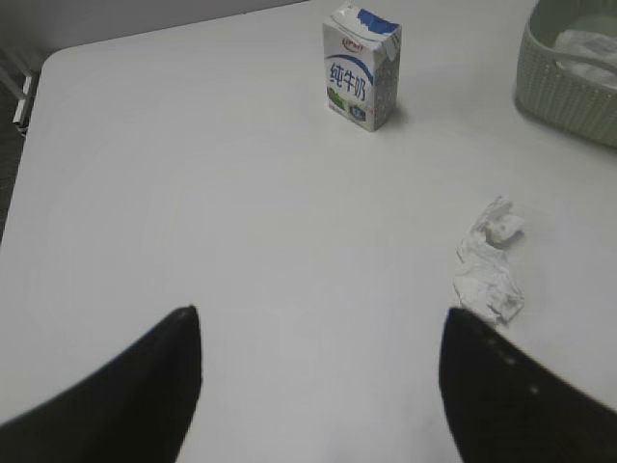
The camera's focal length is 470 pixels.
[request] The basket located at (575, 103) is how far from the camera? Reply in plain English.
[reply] About 411mm from the camera.
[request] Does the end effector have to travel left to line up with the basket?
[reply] No.
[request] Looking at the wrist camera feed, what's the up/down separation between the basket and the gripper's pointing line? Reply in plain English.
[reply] Approximately 20mm up.
